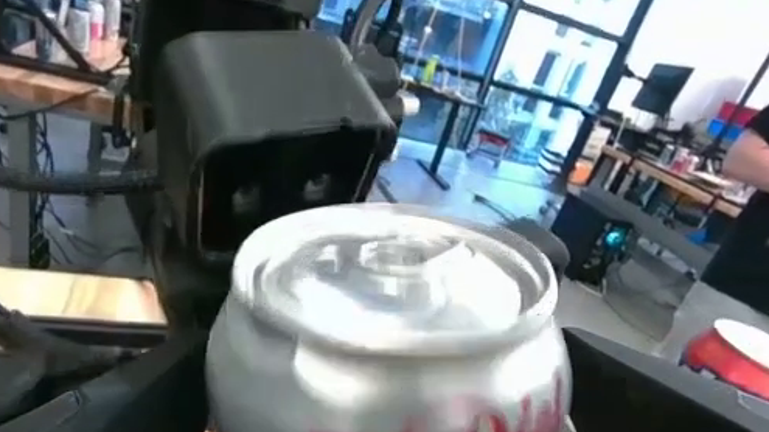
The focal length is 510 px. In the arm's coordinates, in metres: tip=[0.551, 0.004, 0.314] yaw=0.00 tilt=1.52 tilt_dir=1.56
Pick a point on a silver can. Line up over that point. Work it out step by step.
Silver can: pixel (389, 367)
Where the gripper would land: (398, 353)
Error right in the image ≈ -0.010 m
Error up in the image ≈ -0.037 m
Image right, in the arm's axes = (cos(yaw), sin(yaw)) = (cos(0.00), sin(0.00)) = (1.000, 0.000)
Image up, in the arm's axes = (-sin(yaw), cos(yaw)) = (0.000, 1.000)
Move = error right × image right + error up × image up = -0.010 × (1.000, 0.000) + (-0.037) × (0.000, 1.000) = (-0.010, -0.037) m
Target = tip + move = (0.551, 0.004) + (-0.010, -0.037) = (0.541, -0.033) m
Distance to move = √((-0.010)² + (-0.037)²) = 0.038 m
Lined up already (within 0.02 m)? 0.038 ≥ 0.02, so no
